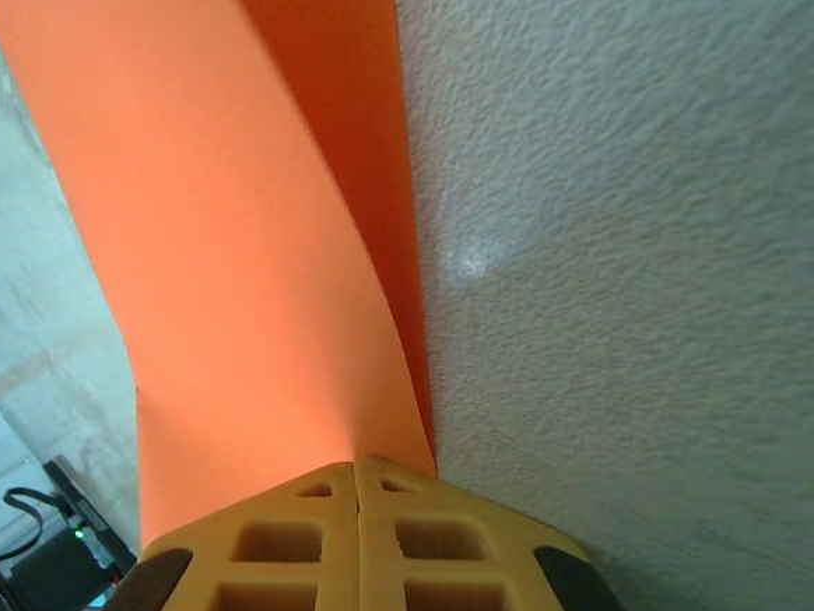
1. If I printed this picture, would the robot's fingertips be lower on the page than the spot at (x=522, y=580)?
no
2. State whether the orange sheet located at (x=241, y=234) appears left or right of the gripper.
left
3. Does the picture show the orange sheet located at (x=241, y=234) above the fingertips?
yes
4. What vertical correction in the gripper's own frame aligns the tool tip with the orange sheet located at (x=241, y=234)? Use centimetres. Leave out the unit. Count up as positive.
4.3
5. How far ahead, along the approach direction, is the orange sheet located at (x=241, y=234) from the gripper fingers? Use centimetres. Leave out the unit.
0.6
